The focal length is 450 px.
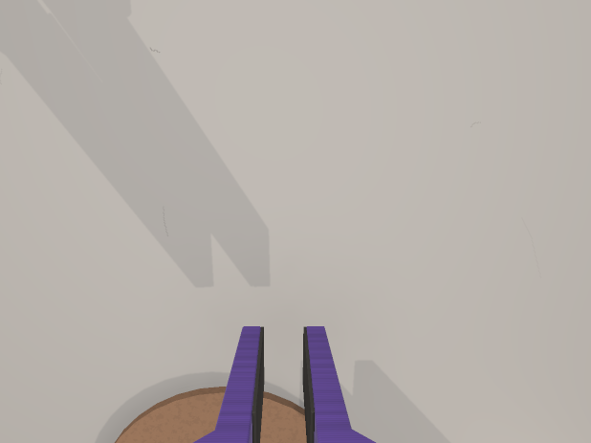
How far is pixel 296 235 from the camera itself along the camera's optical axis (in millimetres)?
158

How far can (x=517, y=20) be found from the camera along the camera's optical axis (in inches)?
5.64

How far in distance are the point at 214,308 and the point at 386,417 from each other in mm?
80

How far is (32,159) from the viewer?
149 millimetres

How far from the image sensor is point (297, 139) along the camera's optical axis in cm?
15.0

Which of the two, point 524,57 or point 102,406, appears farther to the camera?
point 102,406

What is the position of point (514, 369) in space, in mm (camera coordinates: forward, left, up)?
(173, -84, -57)

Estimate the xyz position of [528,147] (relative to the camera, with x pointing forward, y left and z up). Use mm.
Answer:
(153, -79, 25)

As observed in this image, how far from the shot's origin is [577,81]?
148mm

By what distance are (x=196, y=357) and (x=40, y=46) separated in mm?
117

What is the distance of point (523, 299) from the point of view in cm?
16.6

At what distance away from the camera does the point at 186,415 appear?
0.169 m

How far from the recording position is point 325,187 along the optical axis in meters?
0.154

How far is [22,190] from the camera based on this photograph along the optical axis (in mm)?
152

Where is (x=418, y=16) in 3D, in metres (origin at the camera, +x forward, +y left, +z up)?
(0.142, -0.039, 0.064)

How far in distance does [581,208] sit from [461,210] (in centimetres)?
4.3

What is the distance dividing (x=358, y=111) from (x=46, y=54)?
0.100 m

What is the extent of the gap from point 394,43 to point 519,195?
0.068 m

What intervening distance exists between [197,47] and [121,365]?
11.6 centimetres
